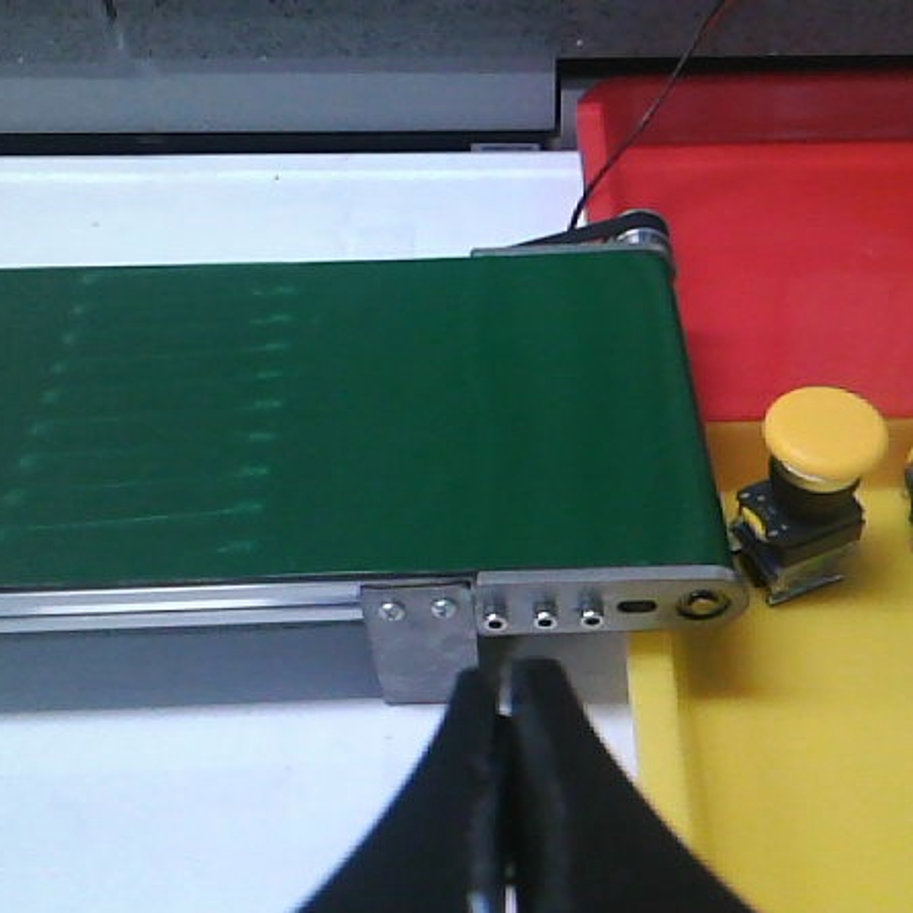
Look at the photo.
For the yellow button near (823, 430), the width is 37 millimetres.
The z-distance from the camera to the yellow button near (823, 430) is 316 millimetres.
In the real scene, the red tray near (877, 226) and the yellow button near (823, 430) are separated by 239 millimetres, point to point.
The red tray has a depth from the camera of 510 millimetres.
